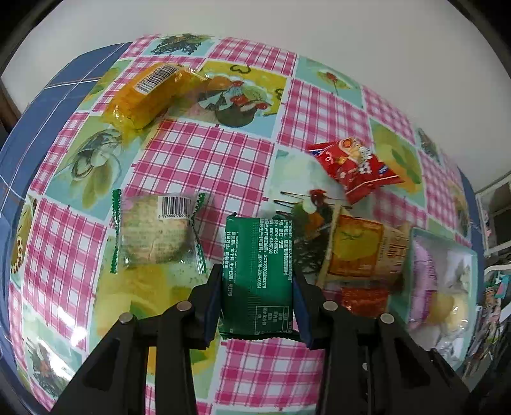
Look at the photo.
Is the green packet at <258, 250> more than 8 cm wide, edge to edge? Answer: no
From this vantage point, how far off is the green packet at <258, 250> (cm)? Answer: 10.7 cm
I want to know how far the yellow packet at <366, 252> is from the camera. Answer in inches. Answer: 5.3 in
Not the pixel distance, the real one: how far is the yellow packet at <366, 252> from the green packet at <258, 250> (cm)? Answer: 8.9 cm
